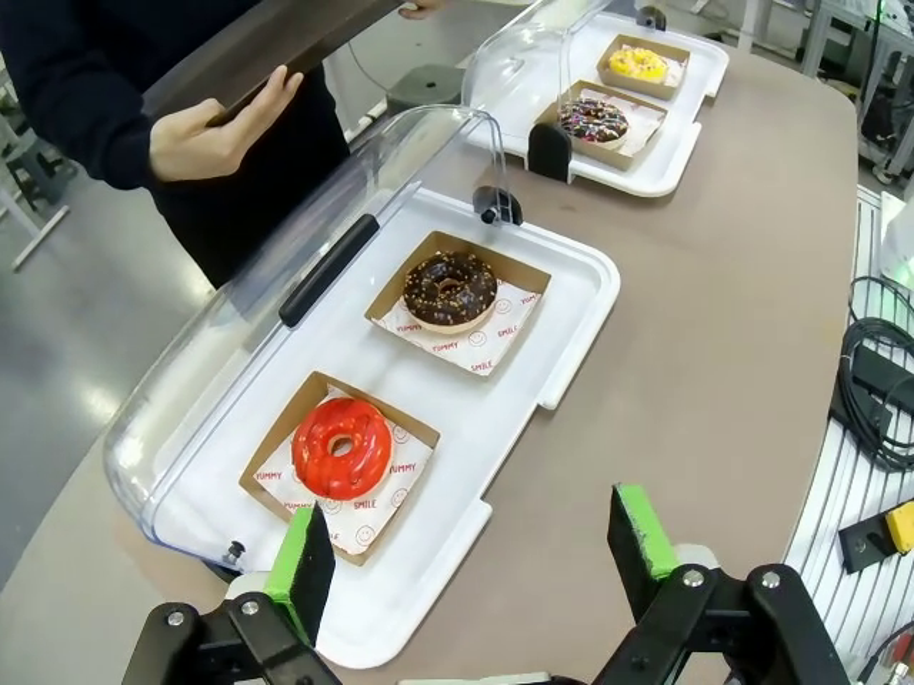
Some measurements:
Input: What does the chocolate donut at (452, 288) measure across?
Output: Approximately 3.6 inches
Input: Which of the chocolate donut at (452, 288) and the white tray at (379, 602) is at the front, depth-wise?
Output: The white tray
